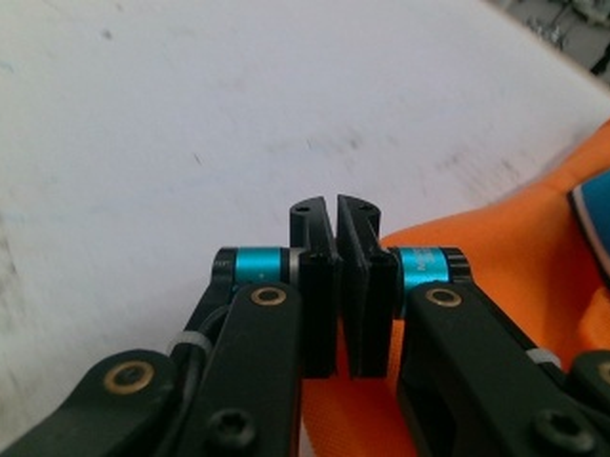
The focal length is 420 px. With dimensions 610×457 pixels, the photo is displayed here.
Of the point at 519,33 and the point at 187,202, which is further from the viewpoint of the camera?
the point at 519,33

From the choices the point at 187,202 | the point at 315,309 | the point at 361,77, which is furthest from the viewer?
the point at 361,77

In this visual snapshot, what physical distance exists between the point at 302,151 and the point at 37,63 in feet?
0.441

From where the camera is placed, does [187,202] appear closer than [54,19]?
Yes

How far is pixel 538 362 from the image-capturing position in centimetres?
6.5

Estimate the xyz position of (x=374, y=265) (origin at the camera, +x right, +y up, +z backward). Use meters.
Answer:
(0.014, -0.007, -0.083)

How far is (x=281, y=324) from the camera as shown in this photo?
6.6cm

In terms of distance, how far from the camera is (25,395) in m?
0.112

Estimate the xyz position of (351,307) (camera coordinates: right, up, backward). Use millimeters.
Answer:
(10, -18, -92)

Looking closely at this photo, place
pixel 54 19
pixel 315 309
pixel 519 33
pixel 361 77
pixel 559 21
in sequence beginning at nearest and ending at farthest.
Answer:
pixel 315 309
pixel 54 19
pixel 361 77
pixel 519 33
pixel 559 21

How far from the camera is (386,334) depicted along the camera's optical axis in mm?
86

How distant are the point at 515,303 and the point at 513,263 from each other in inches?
0.87

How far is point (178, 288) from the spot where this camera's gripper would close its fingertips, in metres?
0.064

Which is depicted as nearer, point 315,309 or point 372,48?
point 315,309

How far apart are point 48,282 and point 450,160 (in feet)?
0.766

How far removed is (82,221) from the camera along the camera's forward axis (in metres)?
0.151

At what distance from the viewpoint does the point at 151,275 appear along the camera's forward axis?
148 millimetres

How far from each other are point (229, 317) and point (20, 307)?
9.6 cm

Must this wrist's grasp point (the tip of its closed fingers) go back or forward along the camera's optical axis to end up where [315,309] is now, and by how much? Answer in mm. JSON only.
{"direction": "back", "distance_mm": 28}

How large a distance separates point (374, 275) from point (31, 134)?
15.9 cm

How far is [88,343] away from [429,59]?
0.348 meters

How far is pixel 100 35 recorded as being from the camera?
0.728ft

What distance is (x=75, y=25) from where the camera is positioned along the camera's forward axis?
22.0 cm

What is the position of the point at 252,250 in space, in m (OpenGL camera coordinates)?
(-0.012, -0.005, -0.091)

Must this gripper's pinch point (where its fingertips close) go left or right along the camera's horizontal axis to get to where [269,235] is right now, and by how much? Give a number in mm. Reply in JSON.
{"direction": "left", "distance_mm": 22}

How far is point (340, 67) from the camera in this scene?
0.296 metres

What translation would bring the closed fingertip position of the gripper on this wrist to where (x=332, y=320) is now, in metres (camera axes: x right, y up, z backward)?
(-0.001, -0.012, 0.027)
